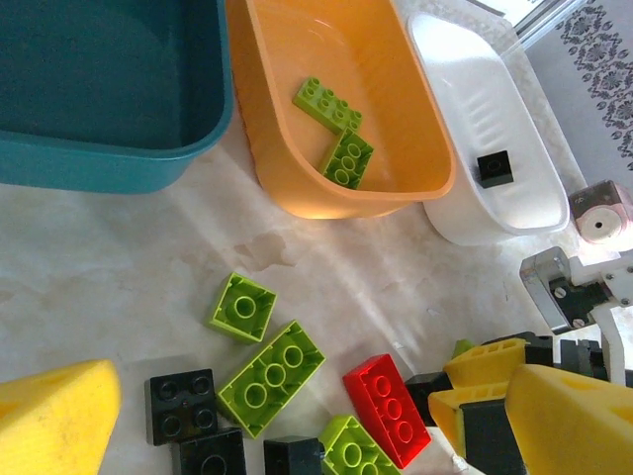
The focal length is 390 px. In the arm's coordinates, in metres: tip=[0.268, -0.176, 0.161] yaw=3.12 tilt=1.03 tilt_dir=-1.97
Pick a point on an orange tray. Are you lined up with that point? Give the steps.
Orange tray: pixel (350, 44)
Going straight down, the gripper lands at: (176, 409)
Gap right in the picture: about 0.119 m
Gap up in the picture: about 0.350 m
Picture right, in the arm's axes = (cos(yaw), sin(yaw)) = (cos(3.12), sin(3.12)) = (-1.000, 0.022)
Picture up, in the arm's axes = (-sin(yaw), cos(yaw)) = (-0.022, -1.000)
Move = gap right * picture right + gap up * picture up = 0.119 * (-1.000, 0.022) + 0.350 * (-0.022, -1.000) = (-0.127, -0.347) m
New position = tip + move = (0.268, -0.176) + (-0.127, -0.347) = (0.141, -0.523) m
Length of the move = sqrt((-0.127)^2 + (-0.347)^2) = 0.370 m
Lined up (within 0.02 m)? 0.370 >= 0.02, so no
